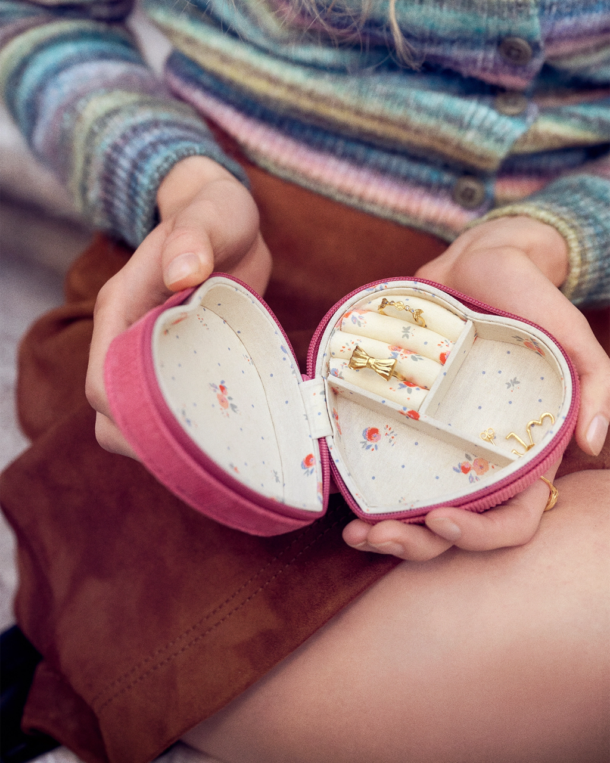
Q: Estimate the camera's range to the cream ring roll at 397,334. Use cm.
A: About 27.2 centimetres.
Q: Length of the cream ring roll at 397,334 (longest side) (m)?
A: I make the cream ring roll at 397,334 about 0.041 metres.
